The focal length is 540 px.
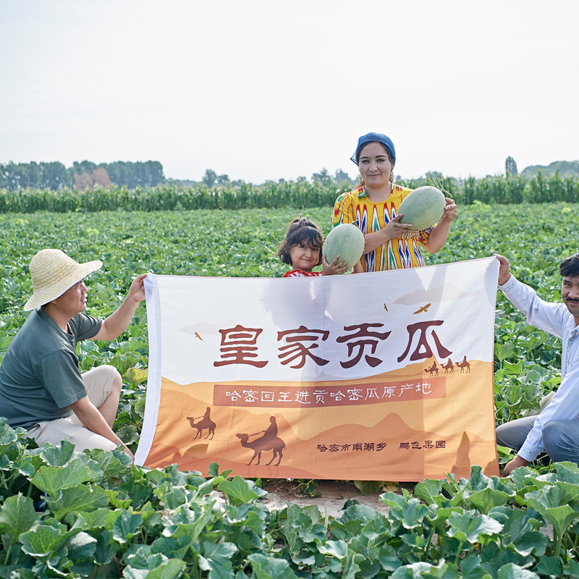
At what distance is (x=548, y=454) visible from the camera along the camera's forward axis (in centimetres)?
258

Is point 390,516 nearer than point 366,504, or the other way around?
point 390,516

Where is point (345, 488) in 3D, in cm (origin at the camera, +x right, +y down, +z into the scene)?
(30, 105, 282)

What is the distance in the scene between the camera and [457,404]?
2.80 m

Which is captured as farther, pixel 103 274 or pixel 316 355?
pixel 103 274

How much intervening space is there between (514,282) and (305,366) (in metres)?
1.29

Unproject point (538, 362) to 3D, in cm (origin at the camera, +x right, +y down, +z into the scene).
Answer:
(196, 58, 422)

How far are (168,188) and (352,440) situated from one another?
3001 cm

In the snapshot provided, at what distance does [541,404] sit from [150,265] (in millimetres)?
6572

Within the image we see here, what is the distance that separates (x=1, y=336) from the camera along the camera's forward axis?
4188mm

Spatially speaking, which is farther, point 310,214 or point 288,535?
point 310,214

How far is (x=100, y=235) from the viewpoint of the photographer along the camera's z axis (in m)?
13.3

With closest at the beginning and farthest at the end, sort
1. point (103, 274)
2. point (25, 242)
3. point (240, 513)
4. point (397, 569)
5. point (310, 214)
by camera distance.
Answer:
point (397, 569) → point (240, 513) → point (103, 274) → point (25, 242) → point (310, 214)

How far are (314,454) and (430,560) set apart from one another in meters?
0.86

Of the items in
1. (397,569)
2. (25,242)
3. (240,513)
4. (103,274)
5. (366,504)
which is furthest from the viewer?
(25,242)

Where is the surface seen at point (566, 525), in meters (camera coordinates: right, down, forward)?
(1.01, 0.86, 1.95)

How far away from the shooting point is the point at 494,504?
2.05 m

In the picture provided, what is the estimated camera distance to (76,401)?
2.65 m

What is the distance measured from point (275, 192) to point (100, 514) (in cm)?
2925

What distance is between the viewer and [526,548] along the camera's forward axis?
6.31ft

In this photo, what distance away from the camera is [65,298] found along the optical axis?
276 cm

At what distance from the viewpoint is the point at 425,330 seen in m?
2.98

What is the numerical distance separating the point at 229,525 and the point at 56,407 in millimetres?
1285
